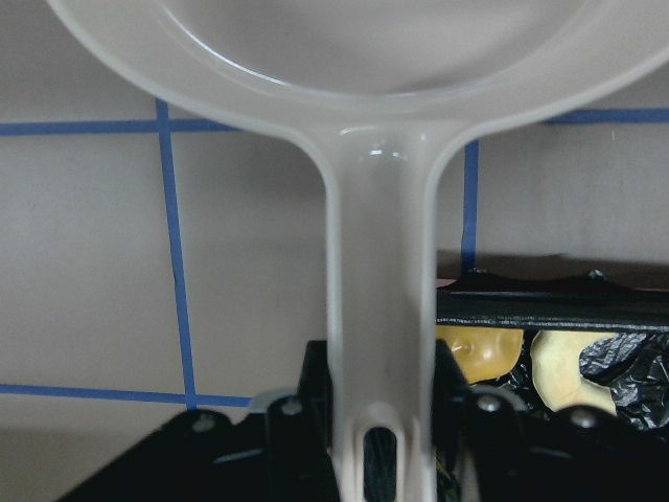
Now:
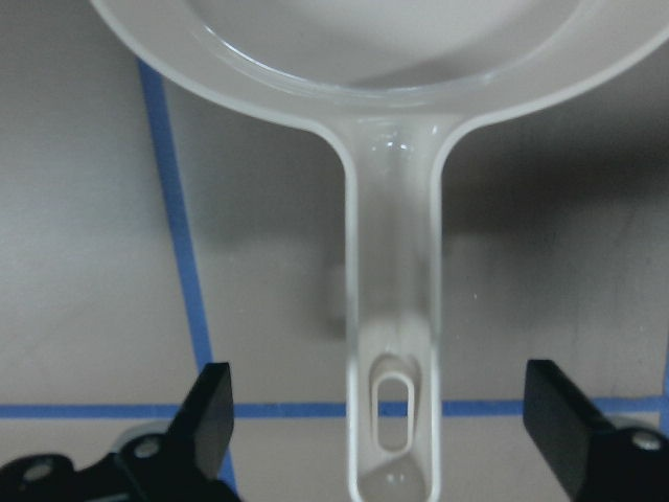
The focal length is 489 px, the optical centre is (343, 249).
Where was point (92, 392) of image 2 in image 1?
[86, 107]
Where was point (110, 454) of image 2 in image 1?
on the gripper
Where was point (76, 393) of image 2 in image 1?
[75, 108]
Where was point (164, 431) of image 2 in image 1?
on the gripper
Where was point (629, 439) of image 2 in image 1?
on the gripper
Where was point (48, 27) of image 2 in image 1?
out of view
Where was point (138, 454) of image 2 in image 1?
on the gripper
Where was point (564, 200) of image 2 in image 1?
out of view
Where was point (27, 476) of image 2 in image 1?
on the gripper
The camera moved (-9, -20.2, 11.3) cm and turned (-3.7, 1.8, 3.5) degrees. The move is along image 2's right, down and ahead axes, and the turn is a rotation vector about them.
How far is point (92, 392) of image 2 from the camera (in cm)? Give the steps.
Match in image 1: (86, 107)
Lens distortion: small
Corrected for the turn = (86, 107) rotated by (3.7, -1.8, -3.5) degrees = (51, 86)
Shift in y = 86 - 392 = -306 px
Pixels from centre = 86 - 249 = -163 px
Depth = (focal length * move down - pixels from centre * move ahead) / shift = (489 * (-20.2) - (-163) * 11.3) / (-306) = (-9877.8 - (-1841.9)) / (-306) = -8035.9 / (-306) = 26.3 cm
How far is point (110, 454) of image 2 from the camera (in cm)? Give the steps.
Match in image 1: it moves with the camera, so can't triangulate
Depth by eye: about 9.7 cm
